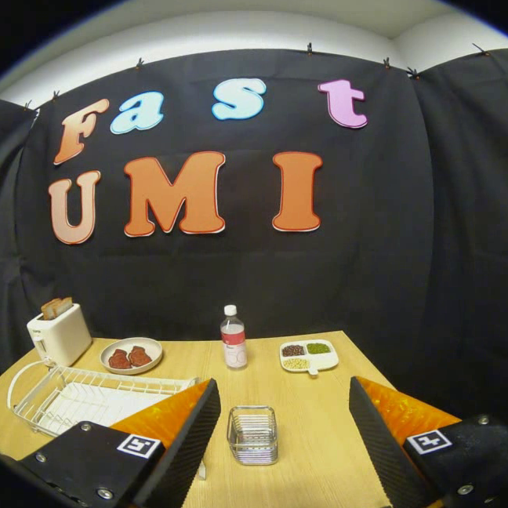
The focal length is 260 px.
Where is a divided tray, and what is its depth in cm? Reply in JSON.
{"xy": [308, 356], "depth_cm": 64.7}
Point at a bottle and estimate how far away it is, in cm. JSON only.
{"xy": [233, 338], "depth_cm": 58.4}
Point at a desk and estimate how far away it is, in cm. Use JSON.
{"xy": [313, 465], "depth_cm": 29.9}
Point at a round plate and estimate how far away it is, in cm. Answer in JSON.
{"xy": [132, 355], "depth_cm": 61.4}
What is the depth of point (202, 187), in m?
0.721
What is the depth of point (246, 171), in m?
0.724
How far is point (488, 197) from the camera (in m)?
0.560
